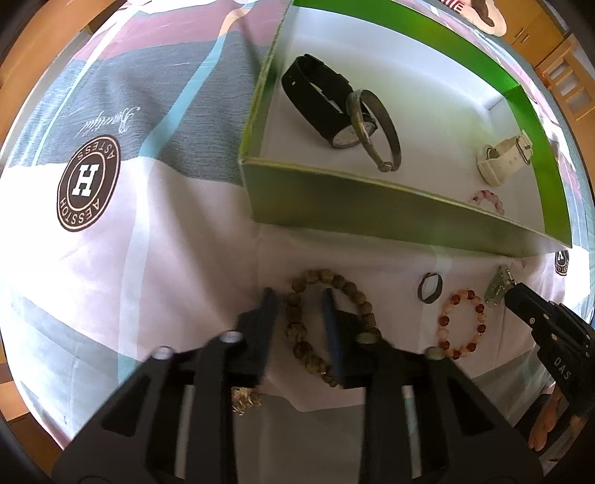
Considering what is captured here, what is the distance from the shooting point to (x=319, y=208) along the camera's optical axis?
9.5 cm

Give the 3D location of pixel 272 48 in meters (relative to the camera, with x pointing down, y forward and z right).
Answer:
(-0.078, 0.071, -0.010)

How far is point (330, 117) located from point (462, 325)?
18.1cm

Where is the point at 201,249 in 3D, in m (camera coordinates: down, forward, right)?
(0.007, 0.124, -0.055)

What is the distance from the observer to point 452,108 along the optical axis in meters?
0.178

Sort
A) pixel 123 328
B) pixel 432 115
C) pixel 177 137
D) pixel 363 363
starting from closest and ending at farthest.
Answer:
pixel 363 363 → pixel 123 328 → pixel 177 137 → pixel 432 115

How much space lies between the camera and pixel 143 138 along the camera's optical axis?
0.128m

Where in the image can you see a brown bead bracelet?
[297, 328]

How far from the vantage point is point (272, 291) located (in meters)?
0.115

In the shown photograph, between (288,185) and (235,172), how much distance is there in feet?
0.241

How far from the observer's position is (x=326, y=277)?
129mm

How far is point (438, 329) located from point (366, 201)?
0.124 metres

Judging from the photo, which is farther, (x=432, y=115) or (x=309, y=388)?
(x=432, y=115)

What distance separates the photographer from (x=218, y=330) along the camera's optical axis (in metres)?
0.118

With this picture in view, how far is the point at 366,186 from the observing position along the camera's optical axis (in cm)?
6.8

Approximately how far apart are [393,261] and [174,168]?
15.3cm

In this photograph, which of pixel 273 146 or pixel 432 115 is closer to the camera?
pixel 273 146

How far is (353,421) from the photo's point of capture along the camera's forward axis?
116 mm
